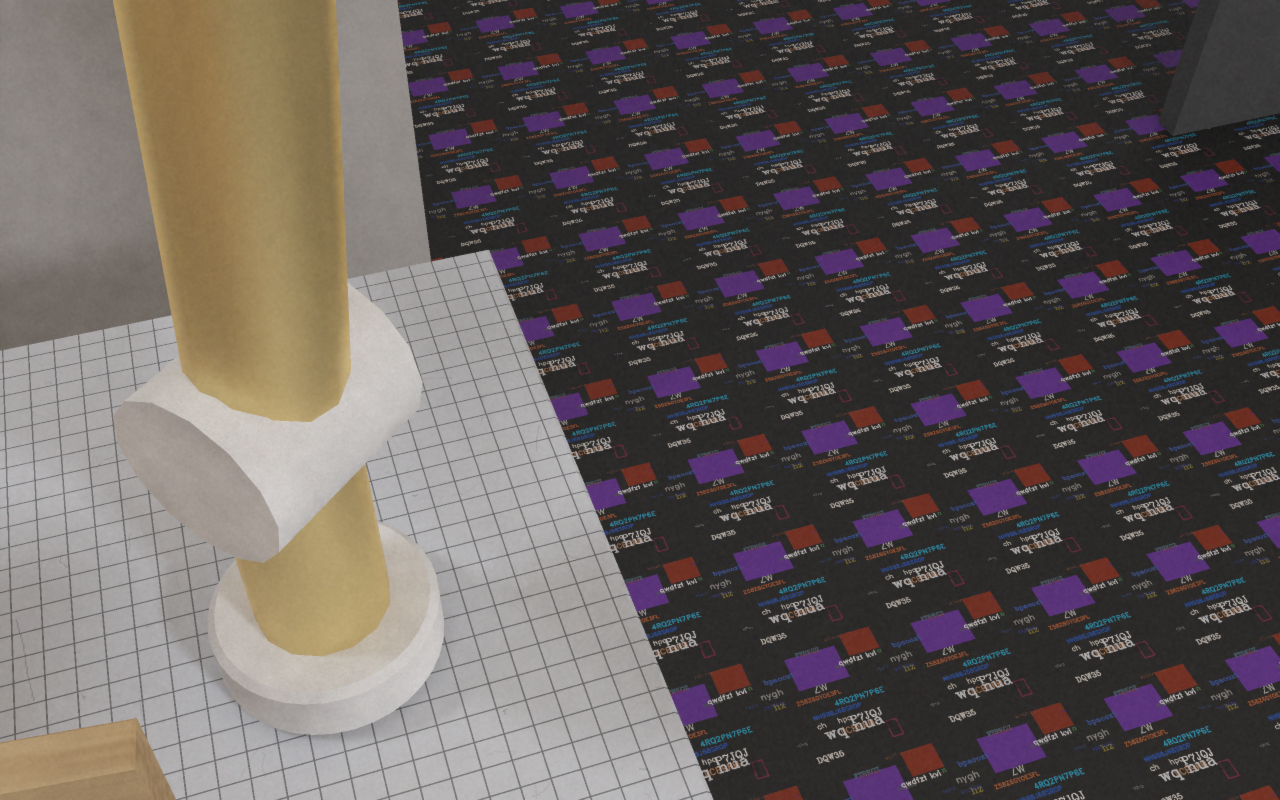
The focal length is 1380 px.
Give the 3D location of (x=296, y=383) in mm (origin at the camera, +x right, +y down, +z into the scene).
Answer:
(-128, -6, 512)

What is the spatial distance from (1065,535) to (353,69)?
1003 millimetres

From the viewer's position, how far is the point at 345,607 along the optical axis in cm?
62.4

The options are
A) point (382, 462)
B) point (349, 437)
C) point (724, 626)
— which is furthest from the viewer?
point (724, 626)

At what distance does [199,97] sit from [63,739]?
186mm

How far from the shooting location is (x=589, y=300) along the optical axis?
193.7cm

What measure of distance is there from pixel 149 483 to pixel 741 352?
53.13 inches

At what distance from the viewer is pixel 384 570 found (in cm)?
65.2

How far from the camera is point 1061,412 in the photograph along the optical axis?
70.74 inches

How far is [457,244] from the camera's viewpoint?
79.44 inches

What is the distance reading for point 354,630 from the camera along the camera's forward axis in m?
0.64

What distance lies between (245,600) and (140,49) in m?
0.33

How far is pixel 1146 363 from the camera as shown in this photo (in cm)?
186.2

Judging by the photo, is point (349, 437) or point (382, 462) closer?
point (349, 437)

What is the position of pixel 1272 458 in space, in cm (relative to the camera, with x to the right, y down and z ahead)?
(80.1, 7.4, 174.5)

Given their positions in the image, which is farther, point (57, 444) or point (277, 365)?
point (57, 444)

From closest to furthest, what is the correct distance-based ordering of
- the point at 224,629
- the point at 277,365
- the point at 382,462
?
1. the point at 277,365
2. the point at 224,629
3. the point at 382,462

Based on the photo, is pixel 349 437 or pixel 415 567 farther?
pixel 415 567

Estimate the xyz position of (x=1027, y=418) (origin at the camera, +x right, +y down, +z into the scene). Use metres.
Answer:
(0.503, 0.024, 1.789)

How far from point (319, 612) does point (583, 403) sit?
1186mm

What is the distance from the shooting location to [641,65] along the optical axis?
234.9 cm

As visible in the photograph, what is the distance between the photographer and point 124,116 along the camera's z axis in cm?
112.5

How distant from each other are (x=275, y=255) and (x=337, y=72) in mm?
66
